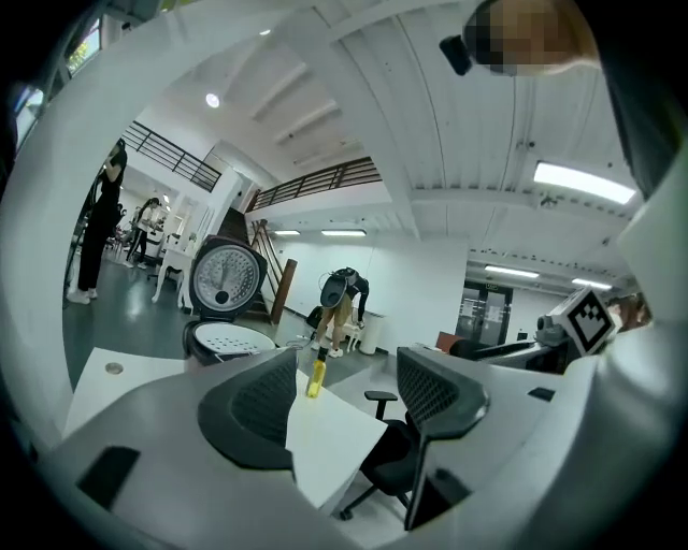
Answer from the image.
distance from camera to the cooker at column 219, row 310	0.5 m
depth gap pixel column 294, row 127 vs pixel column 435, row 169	2.2 m
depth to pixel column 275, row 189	4.7 m
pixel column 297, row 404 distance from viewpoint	0.4 m
